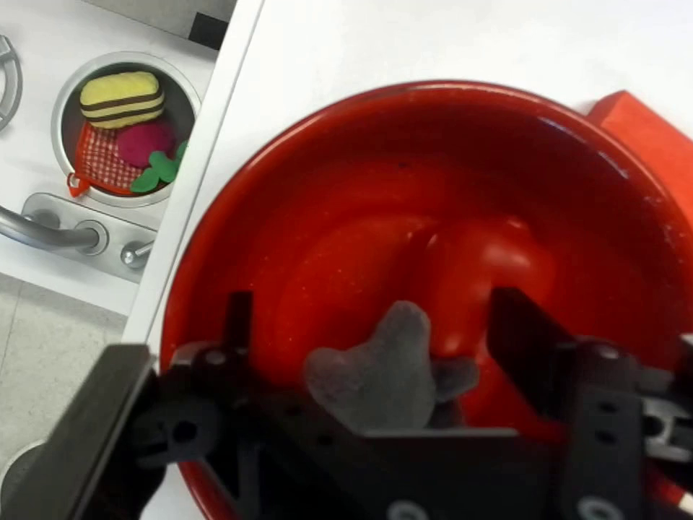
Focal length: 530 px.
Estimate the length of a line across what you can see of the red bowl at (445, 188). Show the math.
Actual size ~ 8.4 cm
Edge pixels: (435, 355), (485, 83)
Apparent size = sqrt((485 - 435)**2 + (355 - 83)**2) = 277 px
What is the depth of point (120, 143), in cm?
59.7
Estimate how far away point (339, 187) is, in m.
0.175
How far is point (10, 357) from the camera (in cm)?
105.4
